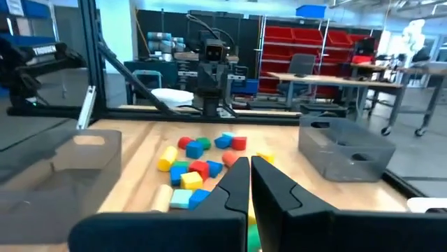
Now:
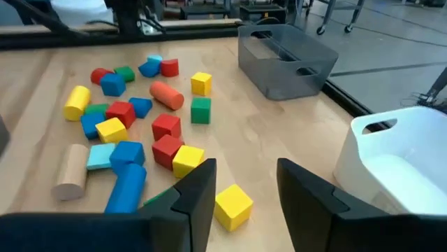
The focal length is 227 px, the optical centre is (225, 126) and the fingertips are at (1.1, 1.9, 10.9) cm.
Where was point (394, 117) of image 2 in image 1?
out of view
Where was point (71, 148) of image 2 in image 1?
[162, 187]
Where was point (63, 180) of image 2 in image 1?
[153, 208]
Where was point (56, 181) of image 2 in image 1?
[149, 209]
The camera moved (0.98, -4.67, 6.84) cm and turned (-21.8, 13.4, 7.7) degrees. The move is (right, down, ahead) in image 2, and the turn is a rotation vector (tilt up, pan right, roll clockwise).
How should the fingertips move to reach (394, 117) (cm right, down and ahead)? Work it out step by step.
Same point in image 1: out of view, so can't triangulate
Depth: about 28.0 cm
Right of the camera: about 21.1 cm
Down from the camera: about -1.2 cm
From the fingertips = (right, down, depth) - fingertips = (21.1, -1.2, 28.0) - (1.1, 1.9, 10.9) = (20.0, -3.1, 17.1) cm
Is that point where the fingertips would close? no
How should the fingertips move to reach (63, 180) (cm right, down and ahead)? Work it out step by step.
Same point in image 1: (153, 208)
Lens distortion: small
With the camera's turn undone = (153, 208) rotated by (21.8, -13.4, -7.7) degrees = (103, 134)
Shift in y = 134 - 180 = -46 px
Pixels from centre = 134 - 126 = 8 px
Depth = (focal length * move down - pixels from centre * move ahead) / shift = (227 * (-4.67) - 8 * 6.84) / (-46) = (-1060.09 - 54.72) / (-46) = -1114.81 / (-46) = 24.2 cm
Right of the camera: about -17.6 cm
Down from the camera: about 5.8 cm
From the fingertips = (right, down, depth) - fingertips = (-17.6, 5.8, 24.2) - (1.1, 1.9, 10.9) = (-18.7, 3.9, 13.3) cm
Is that point where the fingertips would close? no
